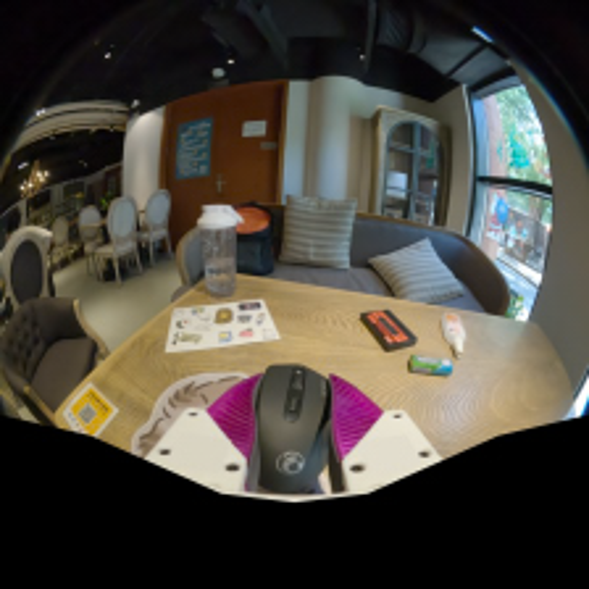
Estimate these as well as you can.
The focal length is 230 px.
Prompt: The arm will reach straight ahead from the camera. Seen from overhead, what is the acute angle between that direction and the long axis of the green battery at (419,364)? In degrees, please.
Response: 77 deg

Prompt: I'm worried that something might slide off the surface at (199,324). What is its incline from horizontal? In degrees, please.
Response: 1 deg

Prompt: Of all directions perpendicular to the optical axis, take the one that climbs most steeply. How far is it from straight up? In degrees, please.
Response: 28 deg

